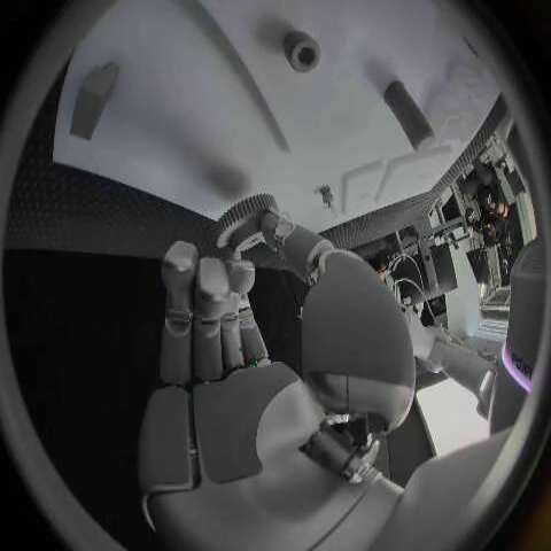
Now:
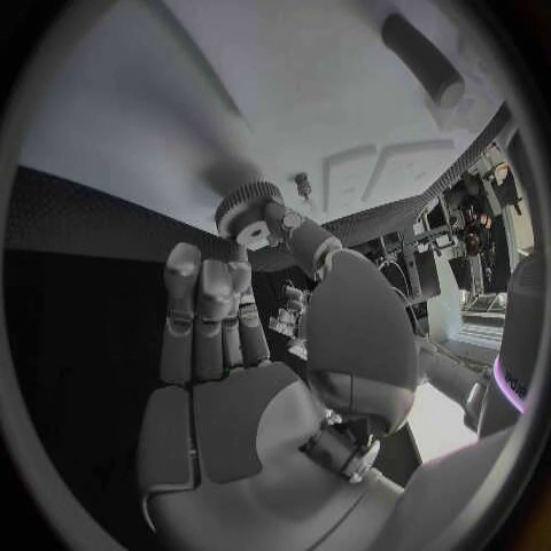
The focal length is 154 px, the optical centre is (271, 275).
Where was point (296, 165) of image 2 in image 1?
[322, 181]
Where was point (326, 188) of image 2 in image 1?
[344, 195]
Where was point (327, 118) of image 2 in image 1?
[346, 148]
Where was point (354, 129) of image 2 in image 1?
[365, 152]
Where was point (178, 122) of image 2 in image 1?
[242, 154]
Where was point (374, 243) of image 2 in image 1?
[390, 239]
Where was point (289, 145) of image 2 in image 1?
[318, 167]
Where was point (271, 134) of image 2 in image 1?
[306, 162]
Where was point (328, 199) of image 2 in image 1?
[346, 203]
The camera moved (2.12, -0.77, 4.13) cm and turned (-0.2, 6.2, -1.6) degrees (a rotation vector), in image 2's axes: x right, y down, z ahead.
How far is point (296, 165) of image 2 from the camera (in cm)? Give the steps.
Same point in image 1: (322, 181)
Lens distortion: too large to triangulate
Estimated depth ≈ 12.6 cm
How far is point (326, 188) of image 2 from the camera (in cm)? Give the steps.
Same point in image 1: (344, 195)
Lens distortion: too large to triangulate
Estimated depth ≈ 16.2 cm
